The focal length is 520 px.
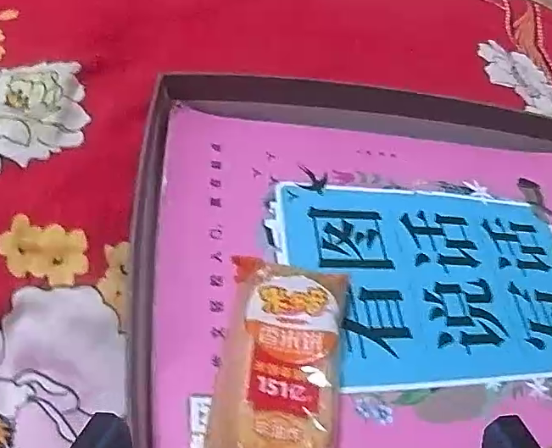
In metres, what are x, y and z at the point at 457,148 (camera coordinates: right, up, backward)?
(0.115, 0.050, -0.318)

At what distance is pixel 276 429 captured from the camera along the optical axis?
160mm

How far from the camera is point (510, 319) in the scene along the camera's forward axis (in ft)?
0.77

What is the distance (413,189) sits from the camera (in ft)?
0.94

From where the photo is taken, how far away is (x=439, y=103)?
0.31 metres

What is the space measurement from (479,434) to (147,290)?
0.15 metres

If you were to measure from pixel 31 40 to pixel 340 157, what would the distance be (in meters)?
0.23

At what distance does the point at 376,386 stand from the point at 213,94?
0.590 feet

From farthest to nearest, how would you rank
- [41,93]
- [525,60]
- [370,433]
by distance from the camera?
[525,60], [41,93], [370,433]

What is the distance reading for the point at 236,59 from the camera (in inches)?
13.81

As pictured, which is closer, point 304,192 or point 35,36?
point 304,192

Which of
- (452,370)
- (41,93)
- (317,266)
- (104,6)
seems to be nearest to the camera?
(452,370)

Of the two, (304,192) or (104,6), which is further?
(104,6)

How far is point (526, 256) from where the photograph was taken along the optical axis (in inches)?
10.54

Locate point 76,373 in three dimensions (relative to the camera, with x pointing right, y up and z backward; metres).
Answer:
(-0.078, -0.056, -0.188)

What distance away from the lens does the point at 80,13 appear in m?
0.36

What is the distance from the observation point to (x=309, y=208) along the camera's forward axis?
26.3 centimetres

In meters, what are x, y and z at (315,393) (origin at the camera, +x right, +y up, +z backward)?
(0.013, -0.057, -0.171)

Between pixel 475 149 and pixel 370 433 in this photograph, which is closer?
pixel 370 433

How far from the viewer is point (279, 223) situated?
25.4 centimetres

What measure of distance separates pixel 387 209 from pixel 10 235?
0.611 feet

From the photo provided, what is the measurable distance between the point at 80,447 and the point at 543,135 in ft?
1.12

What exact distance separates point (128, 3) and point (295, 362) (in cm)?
32.5
